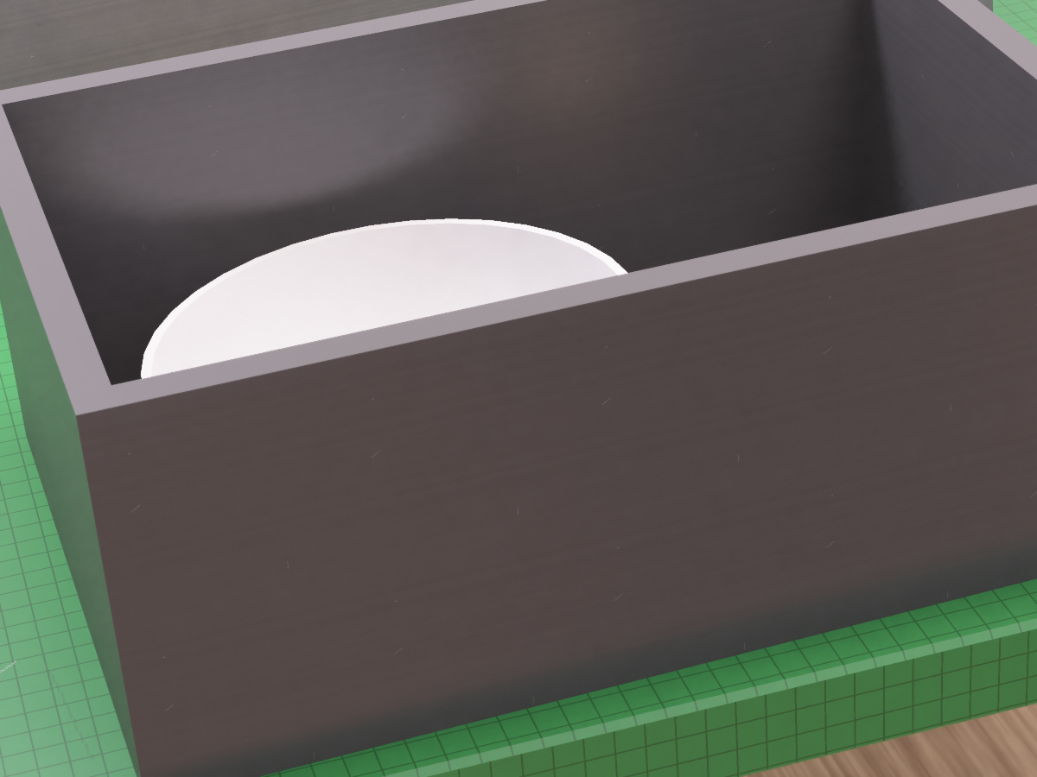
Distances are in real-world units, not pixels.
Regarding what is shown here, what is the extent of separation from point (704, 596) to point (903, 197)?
207mm

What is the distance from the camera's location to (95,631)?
75.2 centimetres

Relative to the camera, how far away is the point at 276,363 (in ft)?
2.17

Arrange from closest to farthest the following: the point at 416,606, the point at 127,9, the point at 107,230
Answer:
the point at 416,606 → the point at 107,230 → the point at 127,9

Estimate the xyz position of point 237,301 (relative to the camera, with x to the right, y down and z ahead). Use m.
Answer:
(-0.086, -0.027, 0.830)

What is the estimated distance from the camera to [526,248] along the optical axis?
83.3cm

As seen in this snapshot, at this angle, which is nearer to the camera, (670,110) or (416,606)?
(416,606)

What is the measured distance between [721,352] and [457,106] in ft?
0.62

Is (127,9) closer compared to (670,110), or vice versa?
(670,110)

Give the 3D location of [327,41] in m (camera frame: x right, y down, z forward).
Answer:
(-0.058, -0.106, 0.829)

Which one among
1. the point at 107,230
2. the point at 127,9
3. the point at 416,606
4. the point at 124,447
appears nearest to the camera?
the point at 124,447

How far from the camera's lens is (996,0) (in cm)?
112.1

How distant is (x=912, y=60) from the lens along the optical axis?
0.85m

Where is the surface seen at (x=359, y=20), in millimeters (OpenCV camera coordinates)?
(-57, -134, 980)

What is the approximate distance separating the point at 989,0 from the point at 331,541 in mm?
498

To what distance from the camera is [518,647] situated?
721mm

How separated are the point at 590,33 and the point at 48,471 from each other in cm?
21.9

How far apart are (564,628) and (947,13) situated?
0.23 metres

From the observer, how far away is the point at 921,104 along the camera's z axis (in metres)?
0.85

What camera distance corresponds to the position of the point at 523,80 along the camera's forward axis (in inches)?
33.71

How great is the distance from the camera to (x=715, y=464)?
71.3cm

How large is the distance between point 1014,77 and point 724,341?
15.0 cm
